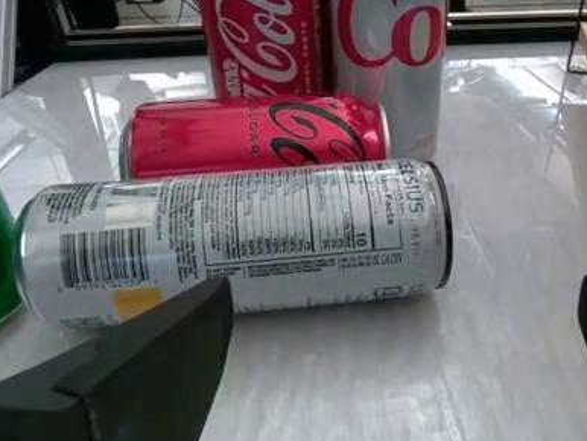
To get the red Coca-Cola can at [190, 137] onto the silver can at [320, 236], is the required image direction down or up?
A: up
B: down

B

To place the silver can at [320, 236] at the red Coca-Cola can at [190, 137], which direction across the image would it travel, left or right?
A: left
B: right

A

Would a 6.3 in forward shift leave the gripper's fingertips beyond the silver can at [320, 236]?
A: Yes
B: No

A

